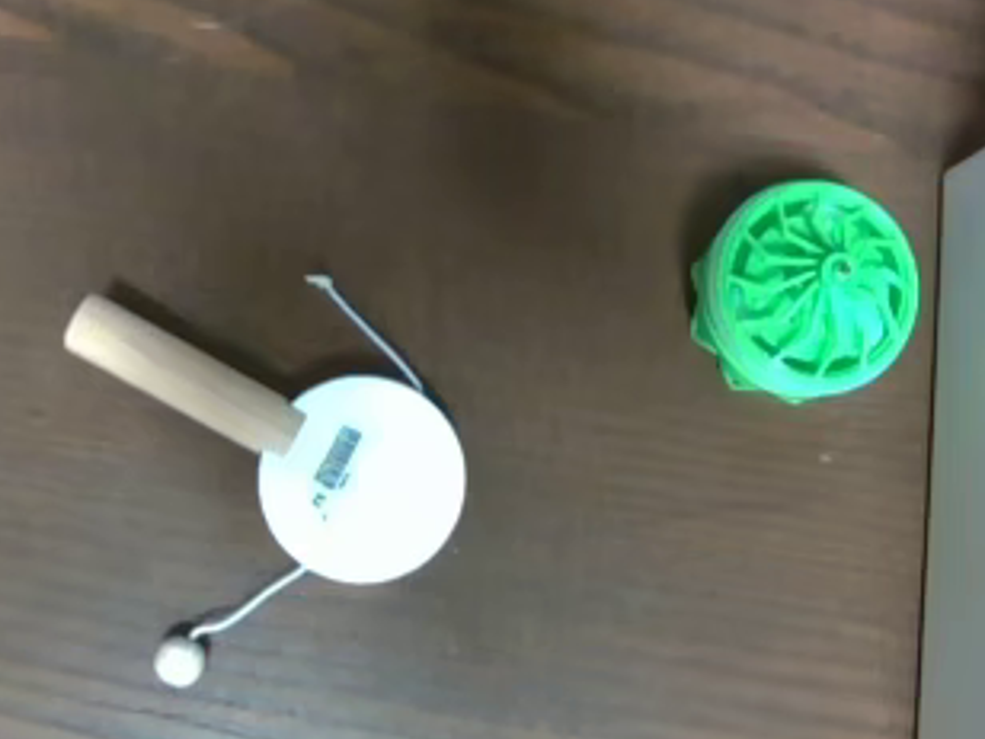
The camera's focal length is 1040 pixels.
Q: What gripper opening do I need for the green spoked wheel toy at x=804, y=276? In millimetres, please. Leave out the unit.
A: 52
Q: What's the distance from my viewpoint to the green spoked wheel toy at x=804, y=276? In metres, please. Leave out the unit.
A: 0.243
